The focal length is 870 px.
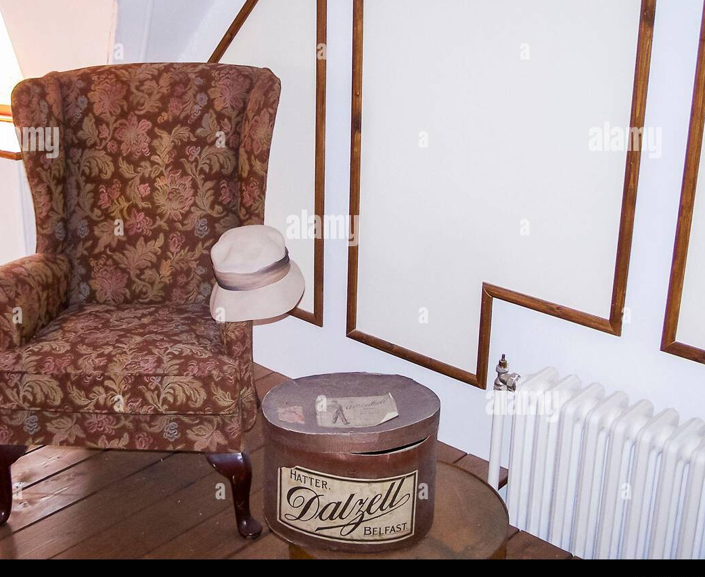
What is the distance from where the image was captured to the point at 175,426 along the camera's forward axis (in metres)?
2.45

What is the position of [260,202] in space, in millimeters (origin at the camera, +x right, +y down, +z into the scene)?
(-289, -271, 2738)

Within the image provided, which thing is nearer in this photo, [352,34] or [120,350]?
[120,350]

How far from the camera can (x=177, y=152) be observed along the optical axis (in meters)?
2.82

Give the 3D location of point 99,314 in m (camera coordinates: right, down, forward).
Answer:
(-0.79, 0.08, 2.71)

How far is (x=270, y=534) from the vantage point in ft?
8.42

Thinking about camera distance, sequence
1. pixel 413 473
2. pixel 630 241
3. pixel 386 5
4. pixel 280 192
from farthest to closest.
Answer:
pixel 280 192
pixel 386 5
pixel 630 241
pixel 413 473

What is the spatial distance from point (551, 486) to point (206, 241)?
131 cm

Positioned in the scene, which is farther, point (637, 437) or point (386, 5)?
point (386, 5)

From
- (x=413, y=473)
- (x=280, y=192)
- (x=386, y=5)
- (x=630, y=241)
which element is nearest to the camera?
(x=413, y=473)

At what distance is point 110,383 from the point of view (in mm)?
2387

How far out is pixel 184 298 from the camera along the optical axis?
2.88 meters

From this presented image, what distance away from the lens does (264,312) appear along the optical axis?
2.06 m

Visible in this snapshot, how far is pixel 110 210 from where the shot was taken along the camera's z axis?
9.34 feet

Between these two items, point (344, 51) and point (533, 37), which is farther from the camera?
point (344, 51)

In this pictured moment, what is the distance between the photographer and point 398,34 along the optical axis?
275cm

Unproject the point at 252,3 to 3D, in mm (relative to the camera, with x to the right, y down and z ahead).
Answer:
(-368, -1052, 3185)

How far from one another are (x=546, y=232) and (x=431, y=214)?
1.40 feet

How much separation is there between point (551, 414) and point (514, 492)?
1.01ft

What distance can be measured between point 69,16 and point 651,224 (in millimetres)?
2279

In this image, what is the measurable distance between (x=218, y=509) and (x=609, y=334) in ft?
4.15

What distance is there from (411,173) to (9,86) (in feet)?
8.94

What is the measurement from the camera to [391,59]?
2.79 m
